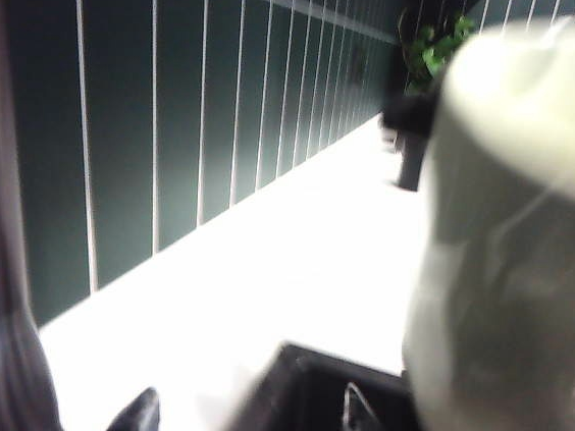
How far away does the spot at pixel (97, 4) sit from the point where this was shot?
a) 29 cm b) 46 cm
a)
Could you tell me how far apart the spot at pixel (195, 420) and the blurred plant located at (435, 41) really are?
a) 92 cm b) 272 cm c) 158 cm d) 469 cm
c)
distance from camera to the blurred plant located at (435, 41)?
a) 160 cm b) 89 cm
a)
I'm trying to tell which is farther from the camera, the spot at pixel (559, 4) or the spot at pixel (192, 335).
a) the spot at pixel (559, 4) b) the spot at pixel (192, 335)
a)
